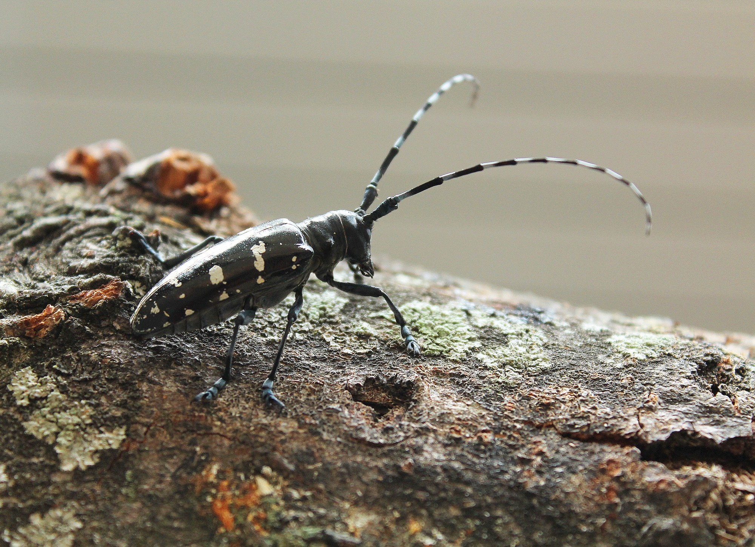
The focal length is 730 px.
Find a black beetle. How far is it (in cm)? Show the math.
Location: (289, 263)
Endpoints: (134, 331), (595, 164)
Span in pixels = √((595 − 134)² + (331 − 164)²) = 490 px
Real span ≈ 5.0 cm
Distance = focal length × real span / span in pixels = 730 × 5.0 / 490 = 7.4 cm
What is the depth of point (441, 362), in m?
0.07
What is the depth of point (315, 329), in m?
0.08
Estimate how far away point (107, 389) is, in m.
0.07
